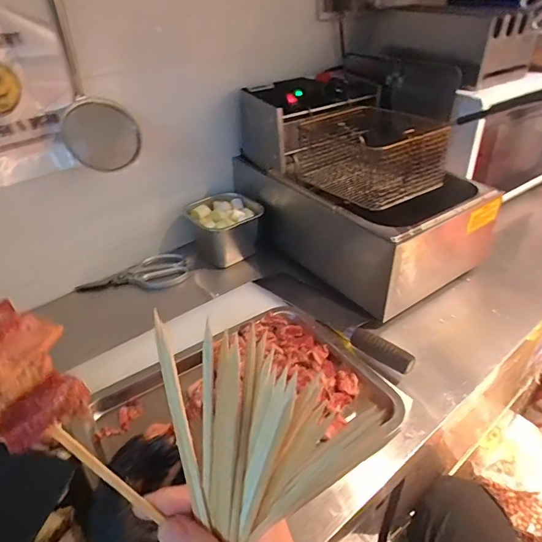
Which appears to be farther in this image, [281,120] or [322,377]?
[281,120]

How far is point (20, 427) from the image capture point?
0.204 m

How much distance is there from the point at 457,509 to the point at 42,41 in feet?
3.003

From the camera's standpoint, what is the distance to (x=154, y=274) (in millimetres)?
777

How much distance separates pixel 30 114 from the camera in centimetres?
59.3

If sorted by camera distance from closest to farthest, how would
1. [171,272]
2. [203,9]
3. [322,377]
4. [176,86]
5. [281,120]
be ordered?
[322,377] < [281,120] < [171,272] < [203,9] < [176,86]

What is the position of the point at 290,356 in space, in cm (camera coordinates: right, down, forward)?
(2.6, 11.3, 55.7)

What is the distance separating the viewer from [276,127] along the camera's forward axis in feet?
2.374

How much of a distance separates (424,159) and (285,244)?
0.967ft

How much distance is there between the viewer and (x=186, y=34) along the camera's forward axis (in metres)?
1.019

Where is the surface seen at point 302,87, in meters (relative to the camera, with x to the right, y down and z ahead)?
(0.061, -0.355, 0.812)

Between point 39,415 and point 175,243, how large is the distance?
0.691 meters

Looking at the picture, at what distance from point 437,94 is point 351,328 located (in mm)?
444

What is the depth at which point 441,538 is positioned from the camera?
63.5 centimetres

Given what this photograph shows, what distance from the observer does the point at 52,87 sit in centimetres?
59.5

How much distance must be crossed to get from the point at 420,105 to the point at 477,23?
0.150 meters

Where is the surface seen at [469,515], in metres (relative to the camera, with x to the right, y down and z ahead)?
(0.310, 0.382, 0.655)

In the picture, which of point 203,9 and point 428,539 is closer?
point 428,539

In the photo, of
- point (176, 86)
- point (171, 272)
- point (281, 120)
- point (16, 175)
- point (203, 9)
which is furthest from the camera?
point (176, 86)

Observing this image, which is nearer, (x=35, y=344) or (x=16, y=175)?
(x=35, y=344)

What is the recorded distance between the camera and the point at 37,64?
0.570 meters

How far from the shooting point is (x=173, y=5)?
104.1 cm

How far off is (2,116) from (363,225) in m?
0.523
